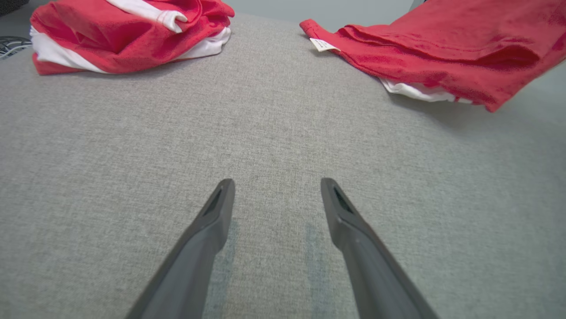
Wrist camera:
Prompt: Could you check which is nearer to the camera, the spot at column 465, row 72 or the spot at column 235, row 25?
Response: The spot at column 465, row 72.

Prompt: How far does the camera sit from the garment near column 442, row 58?
Response: 8.1 in.

Prompt: Where along the depth axis is the spot at column 174, row 269, counting from the camera?
Response: 2.4 in.

Prompt: When you look at this picture and think about how far things are from the camera, which would you say is nearer, the spot at column 493, row 214 or the spot at column 358, row 269?
Response: The spot at column 358, row 269.

Prompt: What's the camera's distance to the spot at column 122, row 290?
Response: 4.0 in.

